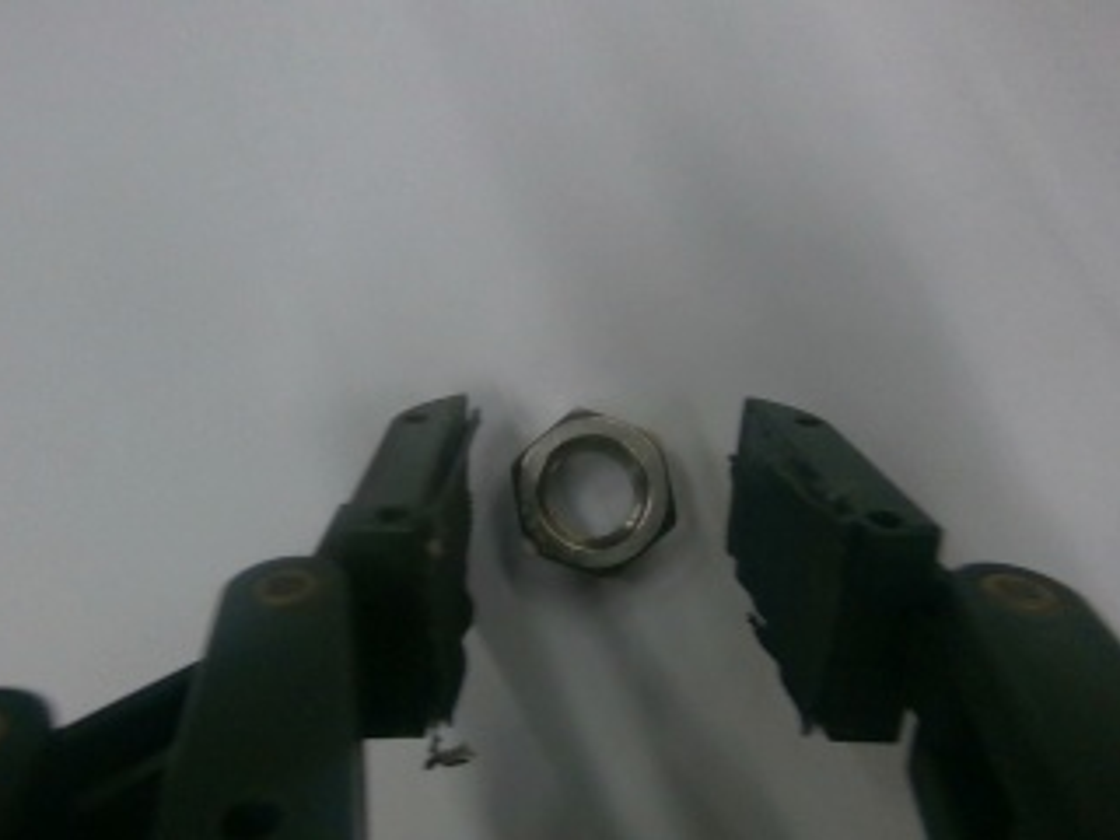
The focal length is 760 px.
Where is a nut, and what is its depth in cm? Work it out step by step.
Position in the image: (586, 432)
Edges: (534, 541), (657, 442)
Apparent size = √((657 − 534)² + (541 − 442)²) = 158 px
Actual size ≈ 2.2 cm
Depth = focal length × actual size ÷ apparent size = 760 × 2.2 ÷ 158 = 10.6 cm
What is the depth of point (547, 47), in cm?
12.6
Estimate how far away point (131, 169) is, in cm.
12.6
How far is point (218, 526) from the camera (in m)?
0.118
